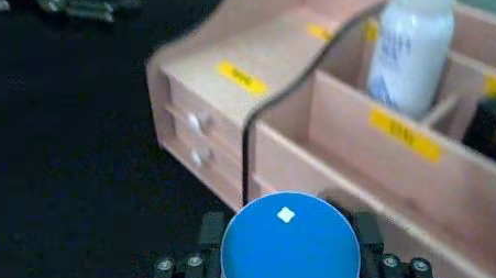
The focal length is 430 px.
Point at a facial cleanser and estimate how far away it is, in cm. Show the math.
Position in the image: (415, 31)
Endpoints: (380, 23), (451, 38)
Apparent size = √((451 - 380)² + (38 - 23)²) = 73 px
Physical size ≈ 4.2 cm
Distance from the camera = focal length · physical size / apparent size = 430 · 4.2 / 73 = 24.7 cm
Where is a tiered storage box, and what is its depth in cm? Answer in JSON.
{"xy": [283, 47], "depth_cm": 37.5}
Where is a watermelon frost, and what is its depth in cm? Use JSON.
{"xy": [290, 256], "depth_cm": 14.6}
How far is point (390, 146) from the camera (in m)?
0.277
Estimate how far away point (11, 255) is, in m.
0.300
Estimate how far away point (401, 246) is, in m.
0.222
